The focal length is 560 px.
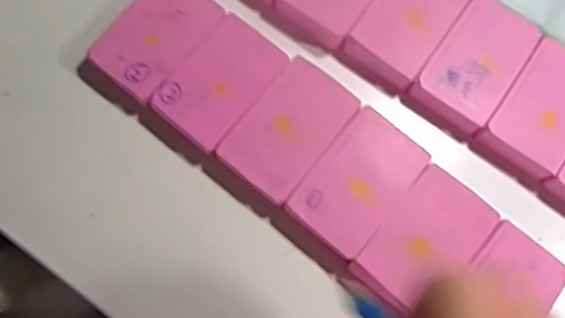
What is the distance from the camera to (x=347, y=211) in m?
0.282

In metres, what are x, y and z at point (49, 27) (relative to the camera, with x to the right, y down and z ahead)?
(-0.132, -0.075, 0.315)

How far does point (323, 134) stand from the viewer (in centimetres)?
29.2

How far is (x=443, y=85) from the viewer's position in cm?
30.0

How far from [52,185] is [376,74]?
18.7 cm

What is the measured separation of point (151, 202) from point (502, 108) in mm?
193

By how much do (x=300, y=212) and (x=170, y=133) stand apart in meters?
0.084

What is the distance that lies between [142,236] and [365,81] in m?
0.149

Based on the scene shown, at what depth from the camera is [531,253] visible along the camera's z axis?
0.916 ft

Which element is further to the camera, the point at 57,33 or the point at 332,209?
the point at 57,33

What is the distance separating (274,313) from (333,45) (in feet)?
0.489

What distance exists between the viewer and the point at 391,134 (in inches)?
11.55

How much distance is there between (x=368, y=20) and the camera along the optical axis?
12.08 inches

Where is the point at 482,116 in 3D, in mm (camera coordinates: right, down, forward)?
(106, -23, 299)

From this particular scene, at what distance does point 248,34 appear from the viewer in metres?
0.304

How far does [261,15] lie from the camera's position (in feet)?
1.072

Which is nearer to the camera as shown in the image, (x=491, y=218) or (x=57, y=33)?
(x=491, y=218)

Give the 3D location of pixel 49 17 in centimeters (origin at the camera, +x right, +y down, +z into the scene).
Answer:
(-13.3, -8.0, 31.7)

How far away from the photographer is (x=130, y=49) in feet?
0.975

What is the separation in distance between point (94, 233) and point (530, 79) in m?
0.246
